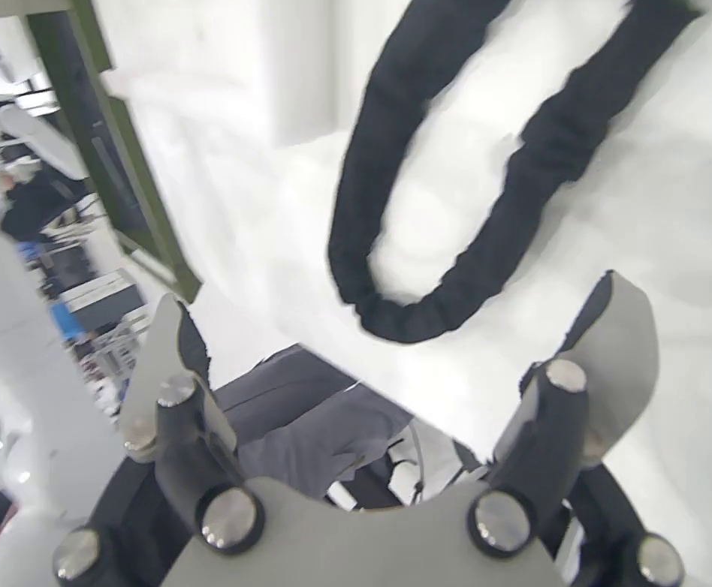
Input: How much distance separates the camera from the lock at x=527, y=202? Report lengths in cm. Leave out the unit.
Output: 16.4
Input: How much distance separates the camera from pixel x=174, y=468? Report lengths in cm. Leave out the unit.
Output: 7.0
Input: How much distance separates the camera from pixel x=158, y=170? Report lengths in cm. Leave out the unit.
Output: 45.9
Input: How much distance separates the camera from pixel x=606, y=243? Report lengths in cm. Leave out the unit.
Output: 15.2
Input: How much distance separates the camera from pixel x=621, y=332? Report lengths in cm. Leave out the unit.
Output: 8.3
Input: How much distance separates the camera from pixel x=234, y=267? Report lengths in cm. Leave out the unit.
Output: 44.3
